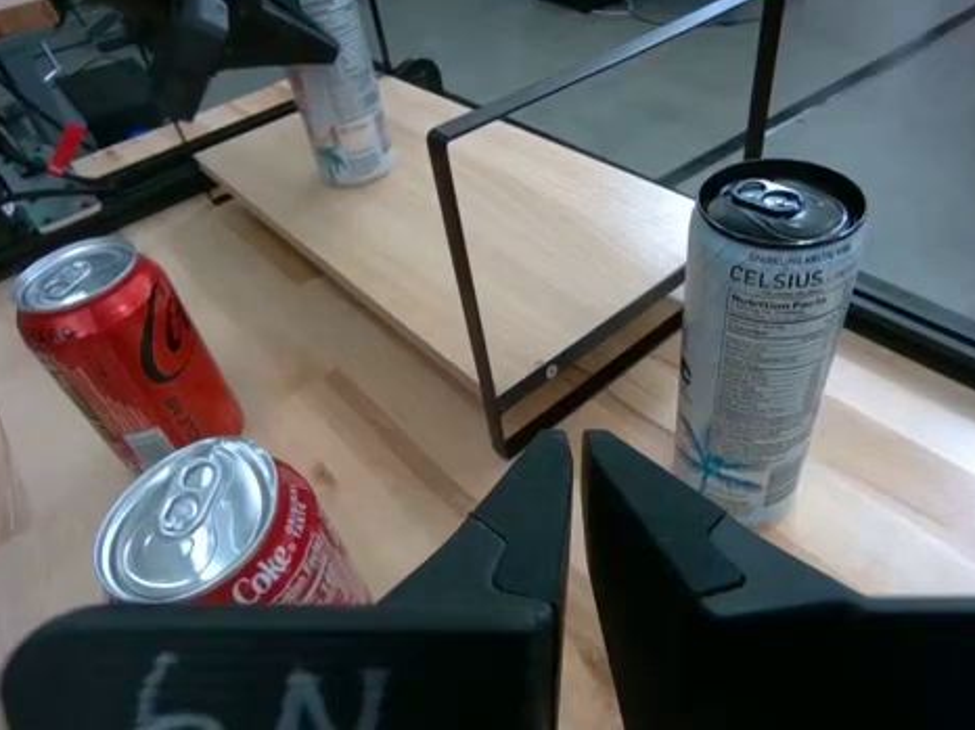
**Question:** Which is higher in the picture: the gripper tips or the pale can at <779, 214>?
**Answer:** In the picture, the pale can at <779, 214> appears higher than the gripper tips.

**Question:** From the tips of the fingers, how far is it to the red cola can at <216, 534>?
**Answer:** 13.2 centimetres in a straight line.

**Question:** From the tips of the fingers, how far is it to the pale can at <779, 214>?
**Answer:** 14.4 centimetres in a straight line.

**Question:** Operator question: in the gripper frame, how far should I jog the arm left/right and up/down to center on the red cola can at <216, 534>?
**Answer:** Go 9.7 centimetres to the left and 6.1 centimetres down.

